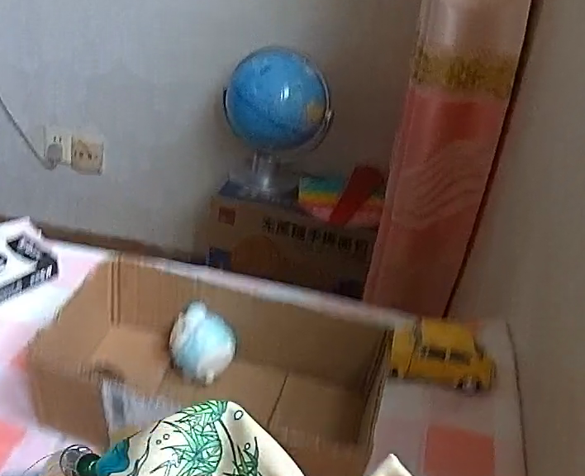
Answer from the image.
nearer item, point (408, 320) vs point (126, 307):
point (126, 307)
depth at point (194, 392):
45cm
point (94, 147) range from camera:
147cm
